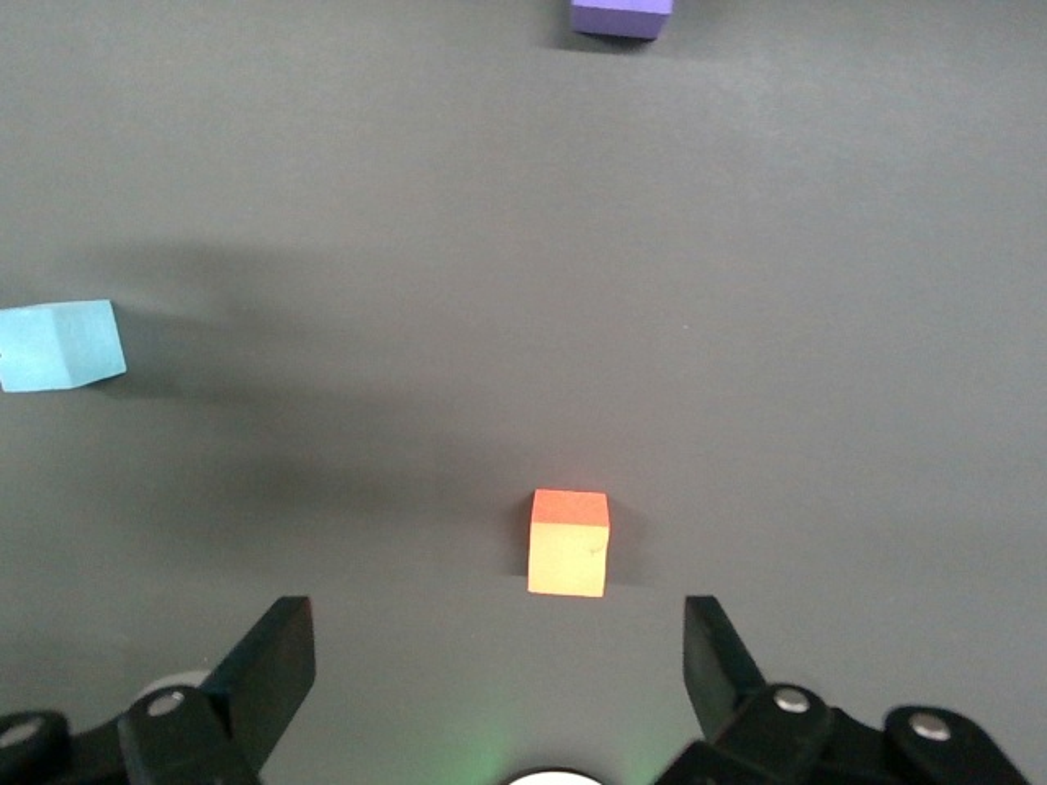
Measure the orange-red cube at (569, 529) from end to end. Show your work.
Real span ~ 8.4 cm
Endpoints: (565, 596), (572, 491)
Span in the image = sqrt((572 - 565)**2 + (596 - 491)**2) = 105 px
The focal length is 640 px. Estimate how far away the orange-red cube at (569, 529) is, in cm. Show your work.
Depth = focal length * real span / span in the image = 640 * 8.4 / 105 = 51.2 cm
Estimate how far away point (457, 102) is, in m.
0.466
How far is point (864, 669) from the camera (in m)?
0.573
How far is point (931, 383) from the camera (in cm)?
50.0
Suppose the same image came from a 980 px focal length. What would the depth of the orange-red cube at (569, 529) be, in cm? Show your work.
Depth = focal length * real span / span in the image = 980 * 8.4 / 105 = 78.4 cm
